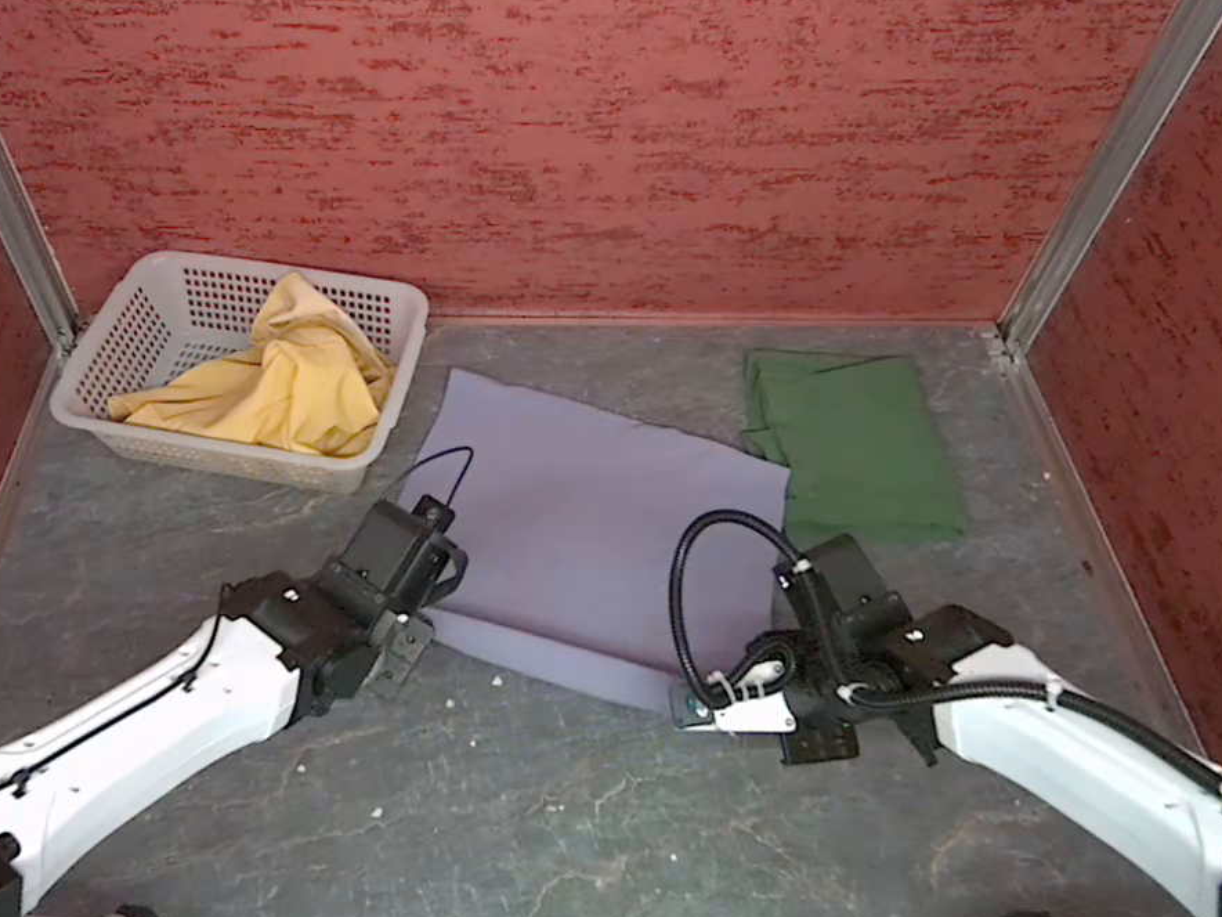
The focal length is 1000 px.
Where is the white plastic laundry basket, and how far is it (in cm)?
(288, 374), 98.6 cm
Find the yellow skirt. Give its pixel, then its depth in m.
(311, 381), 0.989 m
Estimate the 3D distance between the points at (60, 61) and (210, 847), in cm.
76.8
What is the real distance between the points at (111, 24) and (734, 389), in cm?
77.5
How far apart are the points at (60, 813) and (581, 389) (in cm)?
81.9
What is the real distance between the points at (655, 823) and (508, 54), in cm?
73.5
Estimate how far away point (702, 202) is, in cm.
114.1
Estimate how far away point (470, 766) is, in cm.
89.1
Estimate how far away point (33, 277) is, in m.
1.199
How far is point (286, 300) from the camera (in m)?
1.144
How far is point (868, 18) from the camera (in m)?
0.974
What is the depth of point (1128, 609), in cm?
105.9
